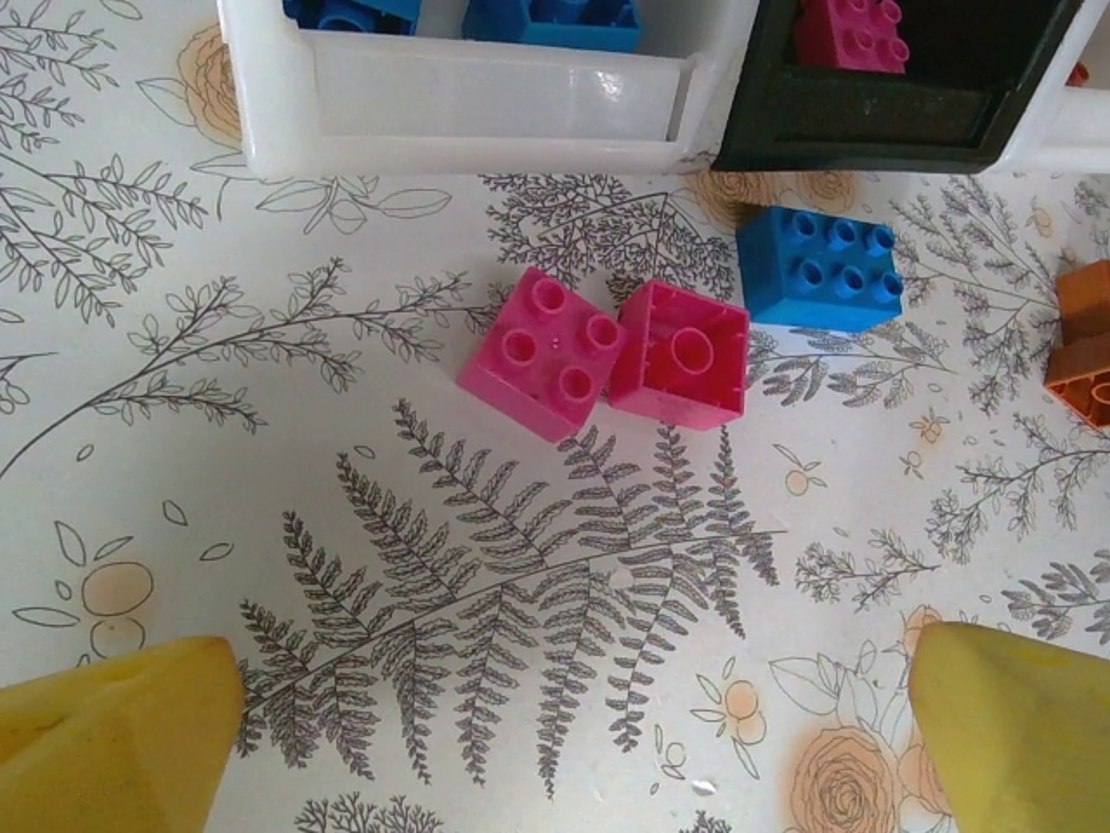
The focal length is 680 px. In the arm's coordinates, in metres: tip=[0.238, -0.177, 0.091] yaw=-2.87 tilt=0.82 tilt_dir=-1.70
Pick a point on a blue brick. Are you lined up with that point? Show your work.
Blue brick: at (819, 266)
Spot straight below the gripper: (449, 646)
Error right in the picture ≈ 0.101 m
Error up in the picture ≈ 0.107 m
Picture right, in the arm's axes = (cos(yaw), sin(yaw)) = (cos(-2.87), sin(-2.87)) = (-0.963, -0.268)
Picture up, in the arm's axes = (-sin(yaw), cos(yaw)) = (0.268, -0.963)
Move = error right · picture right + error up · picture up = 0.101 · (-0.963, -0.268) + 0.107 · (0.268, -0.963) = (-0.069, -0.130) m
New position = tip + move = (0.238, -0.177) + (-0.069, -0.130) = (0.169, -0.307) m
Length of the move = √((-0.069)² + (-0.130)²) = 0.147 m
Lined up (within 0.02 m)? 0.147 ≥ 0.02, so no
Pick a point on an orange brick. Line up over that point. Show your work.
Orange brick: at (1084, 344)
Spot straight below the gripper: (449, 646)
Error right in the picture ≈ 0.240 m
Error up in the picture ≈ 0.104 m
Picture right, in the arm's axes = (cos(yaw), sin(yaw)) = (cos(-2.87), sin(-2.87)) = (-0.963, -0.268)
Picture up, in the arm's axes = (-sin(yaw), cos(yaw)) = (0.268, -0.963)
Move = error right · picture right + error up · picture up = 0.240 · (-0.963, -0.268) + 0.104 · (0.268, -0.963) = (-0.203, -0.164) m
New position = tip + move = (0.238, -0.177) + (-0.203, -0.164) = (0.035, -0.341) m
Length of the move = √((-0.203)² + (-0.164)²) = 0.261 m
Lined up before moving (within 0.02 m)? 0.261 ≥ 0.02, so no
